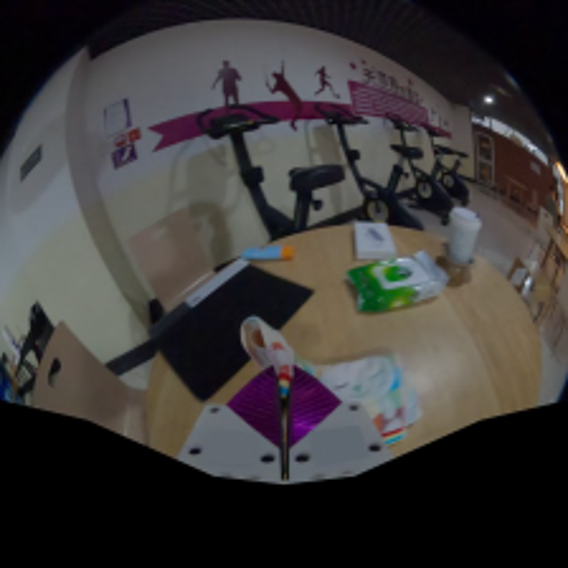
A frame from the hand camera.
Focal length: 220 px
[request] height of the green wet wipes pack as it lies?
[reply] I'd say 4.4 cm.
